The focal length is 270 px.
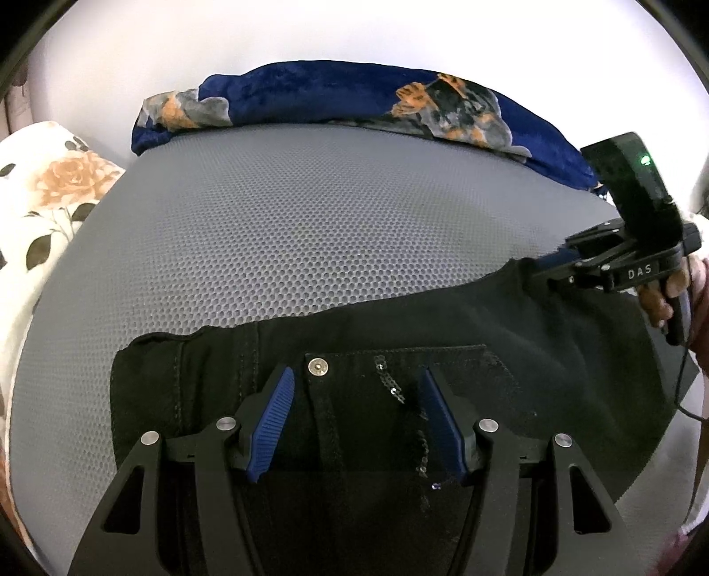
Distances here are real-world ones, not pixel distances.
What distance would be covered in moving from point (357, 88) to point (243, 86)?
172mm

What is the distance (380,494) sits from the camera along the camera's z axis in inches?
4.10

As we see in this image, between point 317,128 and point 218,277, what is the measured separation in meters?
0.298

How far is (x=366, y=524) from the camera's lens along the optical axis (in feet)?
0.306

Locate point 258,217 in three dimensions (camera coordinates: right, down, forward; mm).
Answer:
(-86, -72, 223)

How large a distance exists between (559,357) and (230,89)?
0.515m

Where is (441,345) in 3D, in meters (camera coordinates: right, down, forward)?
(0.052, 0.028, 0.157)

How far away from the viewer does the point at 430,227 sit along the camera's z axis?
0.246 metres

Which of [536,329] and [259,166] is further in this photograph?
[259,166]

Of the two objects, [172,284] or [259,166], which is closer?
[172,284]

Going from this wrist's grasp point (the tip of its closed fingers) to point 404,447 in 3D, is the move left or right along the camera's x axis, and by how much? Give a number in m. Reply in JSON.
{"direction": "right", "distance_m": 0.024}

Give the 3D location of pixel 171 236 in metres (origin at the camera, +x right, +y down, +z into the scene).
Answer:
(-0.165, -0.056, 0.200)

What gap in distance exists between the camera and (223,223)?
0.215 meters

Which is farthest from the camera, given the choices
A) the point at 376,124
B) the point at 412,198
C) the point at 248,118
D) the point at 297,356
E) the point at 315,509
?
the point at 376,124

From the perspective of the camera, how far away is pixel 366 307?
16.9 centimetres

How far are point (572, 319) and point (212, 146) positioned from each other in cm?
47.4

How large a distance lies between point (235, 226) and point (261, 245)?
37 millimetres

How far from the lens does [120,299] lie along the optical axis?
158 mm

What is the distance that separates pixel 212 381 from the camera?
0.132m

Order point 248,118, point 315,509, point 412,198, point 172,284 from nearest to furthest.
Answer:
point 315,509 < point 172,284 < point 412,198 < point 248,118

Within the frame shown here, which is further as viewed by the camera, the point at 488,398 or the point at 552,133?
the point at 552,133

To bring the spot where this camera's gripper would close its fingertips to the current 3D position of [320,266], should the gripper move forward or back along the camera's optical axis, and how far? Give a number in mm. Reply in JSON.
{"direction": "forward", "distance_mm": 70}

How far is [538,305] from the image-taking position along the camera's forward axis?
0.195 m

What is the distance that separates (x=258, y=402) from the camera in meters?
0.087

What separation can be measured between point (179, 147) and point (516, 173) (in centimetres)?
55.2

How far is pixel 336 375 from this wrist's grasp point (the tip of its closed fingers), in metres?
0.010

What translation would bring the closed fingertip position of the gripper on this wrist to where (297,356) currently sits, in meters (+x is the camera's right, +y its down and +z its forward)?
(-0.030, -0.005, 0.008)
